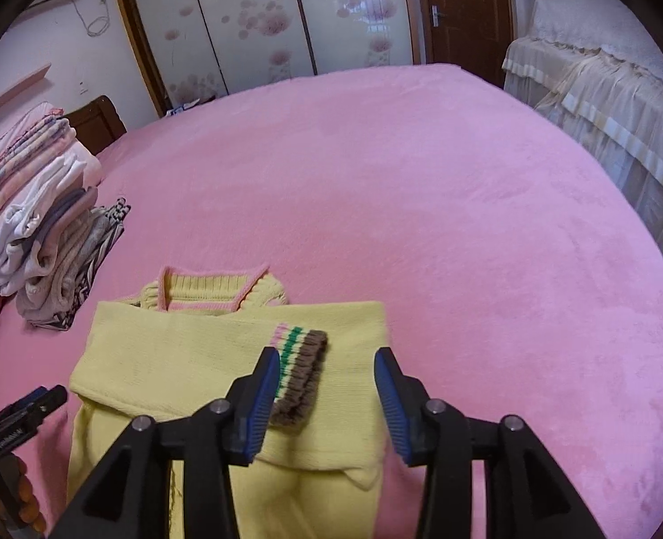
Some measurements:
Which object has the greater depth, the point at (325, 336) or the point at (242, 67)? Answer: The point at (242, 67) is the farther one.
Which object has the greater depth, the point at (522, 328) or the point at (333, 242)? Answer: The point at (333, 242) is the farther one.
Which object has the greater depth, the point at (236, 349) or the point at (276, 231)? Answer: The point at (276, 231) is the farther one.
How much distance separates the camera from the point at (159, 338)? In mm, please. Answer: 194 mm, roughly.
What's the as-the-crow-flies distance from the point at (333, 242) to the point at (236, 349)? In mm, please. Answer: I get 136 mm.
